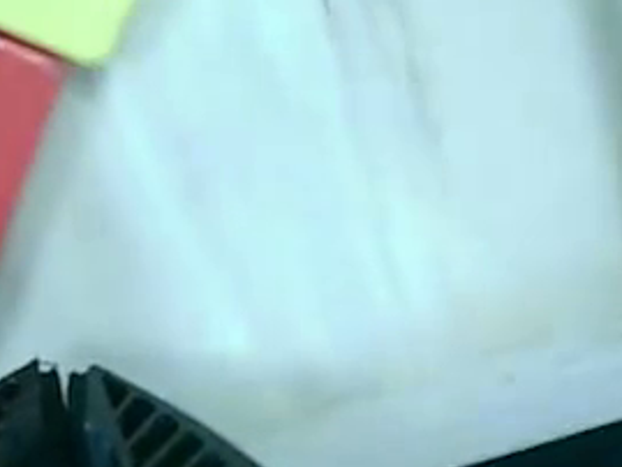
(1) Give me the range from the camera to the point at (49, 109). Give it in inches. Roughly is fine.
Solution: 4 in
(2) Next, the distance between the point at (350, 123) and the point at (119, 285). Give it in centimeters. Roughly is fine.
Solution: 3 cm
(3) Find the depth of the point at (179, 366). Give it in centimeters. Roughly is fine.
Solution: 13 cm
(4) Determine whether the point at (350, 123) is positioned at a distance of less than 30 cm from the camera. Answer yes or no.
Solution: yes
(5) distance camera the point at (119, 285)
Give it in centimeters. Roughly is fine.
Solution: 12 cm
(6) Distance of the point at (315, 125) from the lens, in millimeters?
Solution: 120 mm
